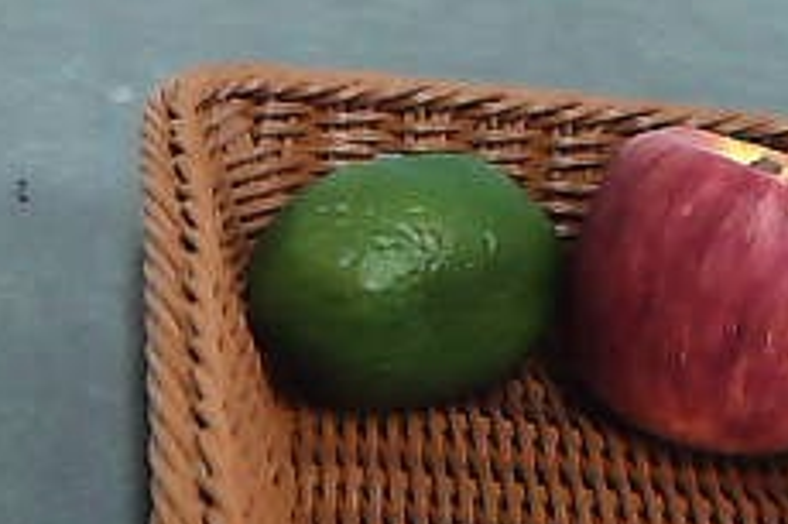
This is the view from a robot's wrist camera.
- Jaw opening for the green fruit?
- Around 7.2 centimeters
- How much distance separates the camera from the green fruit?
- Around 33.9 centimeters
